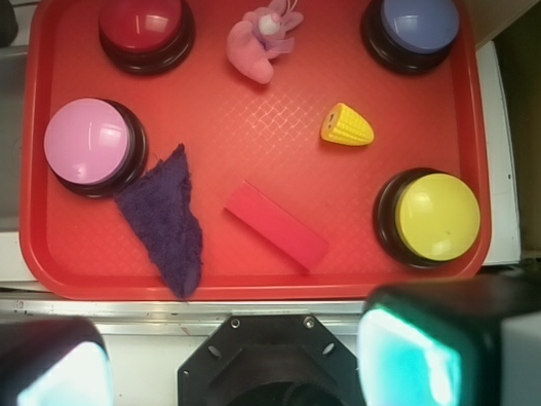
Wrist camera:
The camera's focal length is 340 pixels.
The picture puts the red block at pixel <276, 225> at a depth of 28.8 cm.
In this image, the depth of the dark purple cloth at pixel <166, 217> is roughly 27.9 cm.
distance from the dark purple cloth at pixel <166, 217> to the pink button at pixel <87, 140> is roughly 8.8 cm
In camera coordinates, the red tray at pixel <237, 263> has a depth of 29.1 cm.
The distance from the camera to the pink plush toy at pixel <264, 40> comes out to 28.4 cm.
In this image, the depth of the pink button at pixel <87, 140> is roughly 25.6 cm.
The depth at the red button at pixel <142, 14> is 26.9 cm.
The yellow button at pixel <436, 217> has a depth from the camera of 27.8 cm.
